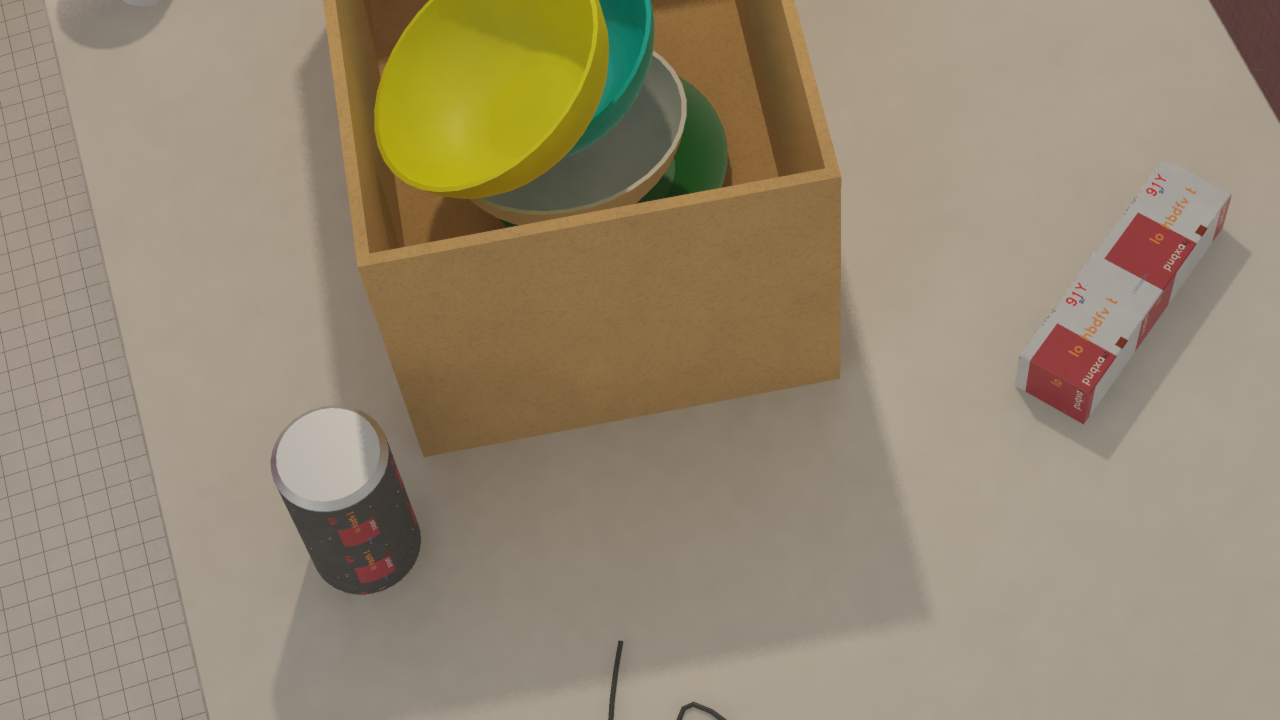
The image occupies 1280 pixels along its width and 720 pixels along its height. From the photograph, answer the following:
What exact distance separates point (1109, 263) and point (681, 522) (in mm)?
303

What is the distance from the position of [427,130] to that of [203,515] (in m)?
0.27

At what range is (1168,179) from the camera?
138.5 centimetres

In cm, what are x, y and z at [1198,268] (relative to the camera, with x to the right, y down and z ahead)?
(34.8, -5.7, 139.7)

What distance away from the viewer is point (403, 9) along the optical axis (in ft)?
5.06

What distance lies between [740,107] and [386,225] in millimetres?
277

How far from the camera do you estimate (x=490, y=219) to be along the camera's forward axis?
4.762ft

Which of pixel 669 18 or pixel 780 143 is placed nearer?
pixel 780 143

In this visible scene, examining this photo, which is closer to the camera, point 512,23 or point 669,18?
point 512,23

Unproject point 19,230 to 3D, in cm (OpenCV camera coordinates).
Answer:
(-68.1, -14.2, 246.1)

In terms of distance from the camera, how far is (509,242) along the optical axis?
118.6 centimetres

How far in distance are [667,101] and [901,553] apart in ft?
1.03

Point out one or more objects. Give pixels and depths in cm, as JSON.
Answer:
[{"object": "box", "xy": [1122, 291], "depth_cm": 134.8}]

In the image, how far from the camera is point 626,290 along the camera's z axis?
1.25 meters

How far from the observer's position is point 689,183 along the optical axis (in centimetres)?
144.1

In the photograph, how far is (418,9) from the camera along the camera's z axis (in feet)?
5.06

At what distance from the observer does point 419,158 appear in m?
1.31
